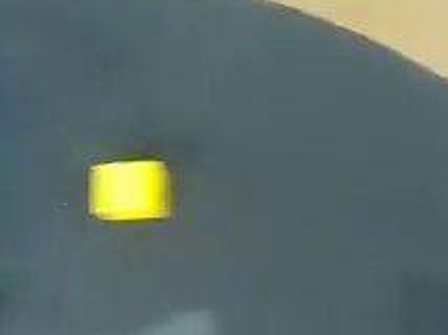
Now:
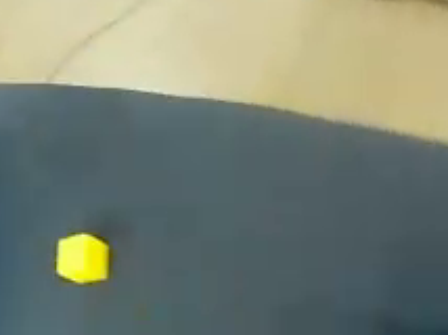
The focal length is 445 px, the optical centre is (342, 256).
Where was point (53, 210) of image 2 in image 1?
[70, 114]
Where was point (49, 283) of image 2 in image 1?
[73, 221]
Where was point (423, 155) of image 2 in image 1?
out of view
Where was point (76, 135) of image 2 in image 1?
[108, 16]
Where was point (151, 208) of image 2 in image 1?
[233, 135]
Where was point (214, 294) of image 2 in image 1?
[322, 256]
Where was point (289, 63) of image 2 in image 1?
out of view
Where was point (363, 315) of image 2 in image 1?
out of view
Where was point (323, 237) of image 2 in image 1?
[447, 209]
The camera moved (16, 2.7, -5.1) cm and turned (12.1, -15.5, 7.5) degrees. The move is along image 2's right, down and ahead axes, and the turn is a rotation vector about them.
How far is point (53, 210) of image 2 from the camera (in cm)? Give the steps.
Match in image 1: (70, 114)
Lens distortion: too large to triangulate
Estimated depth ≈ 36.4 cm
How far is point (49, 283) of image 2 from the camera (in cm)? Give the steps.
Match in image 1: (73, 221)
Lens distortion: too large to triangulate
Estimated depth ≈ 34.3 cm
